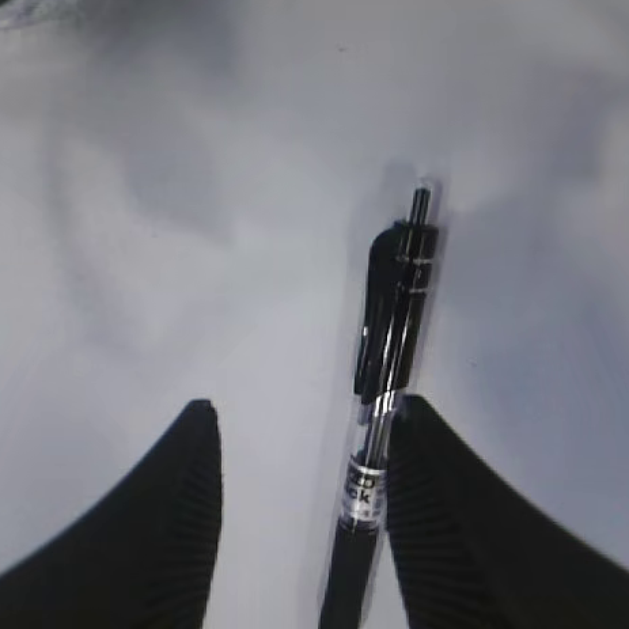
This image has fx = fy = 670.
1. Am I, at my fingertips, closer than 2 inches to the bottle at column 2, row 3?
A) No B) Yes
A)
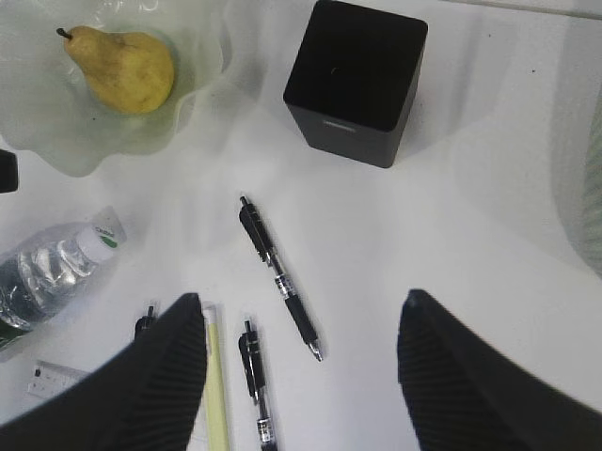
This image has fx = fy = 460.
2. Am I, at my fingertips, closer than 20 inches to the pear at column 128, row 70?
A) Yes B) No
A)
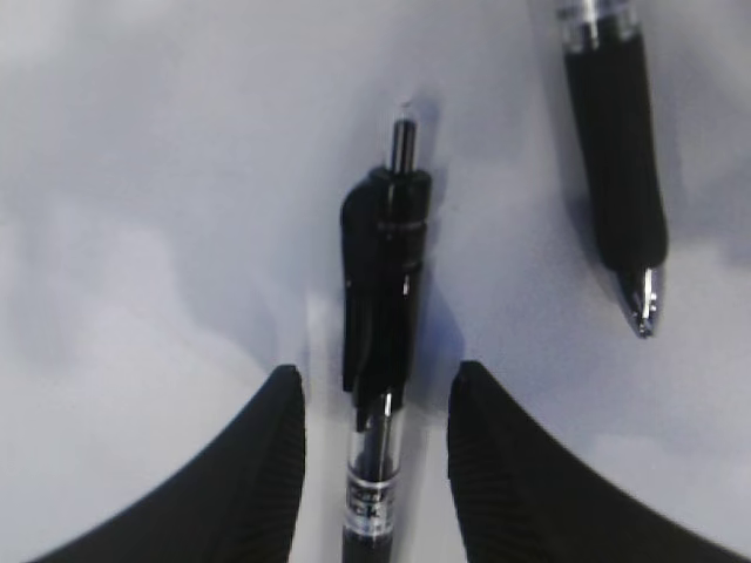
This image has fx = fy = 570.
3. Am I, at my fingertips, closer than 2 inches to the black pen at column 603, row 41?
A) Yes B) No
B)
